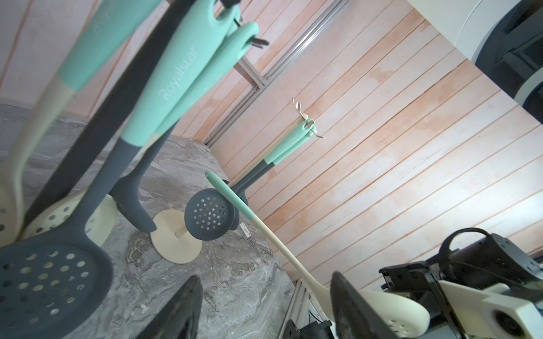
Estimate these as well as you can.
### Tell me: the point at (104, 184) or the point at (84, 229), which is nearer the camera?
Of the point at (104, 184) and the point at (84, 229), the one in front from the camera's view is the point at (104, 184).

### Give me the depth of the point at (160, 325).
The picture puts the point at (160, 325) at a depth of 6.2 cm.

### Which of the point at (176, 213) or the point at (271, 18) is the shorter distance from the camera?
Of the point at (176, 213) and the point at (271, 18), the camera is closer to the point at (176, 213).

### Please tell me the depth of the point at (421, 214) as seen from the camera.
In this image, the depth of the point at (421, 214) is roughly 67.5 cm.

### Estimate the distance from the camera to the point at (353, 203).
The camera's distance to the point at (353, 203) comes out to 75.1 cm.

